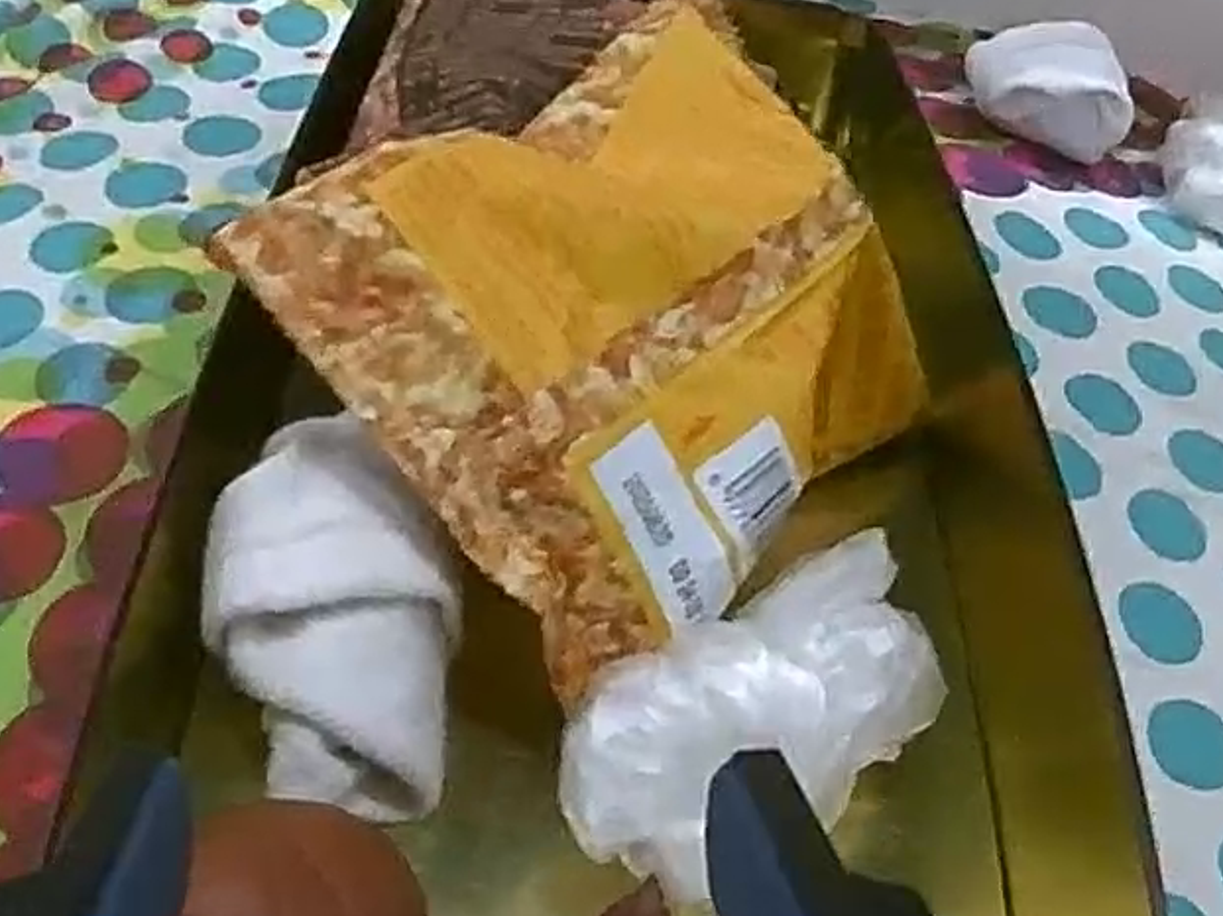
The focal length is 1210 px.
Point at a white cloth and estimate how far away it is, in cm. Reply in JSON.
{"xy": [327, 567], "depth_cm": 19.4}
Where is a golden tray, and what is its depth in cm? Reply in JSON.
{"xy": [1005, 814], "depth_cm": 20.2}
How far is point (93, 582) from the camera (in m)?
0.243
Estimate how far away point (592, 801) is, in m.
0.172
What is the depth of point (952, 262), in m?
0.258
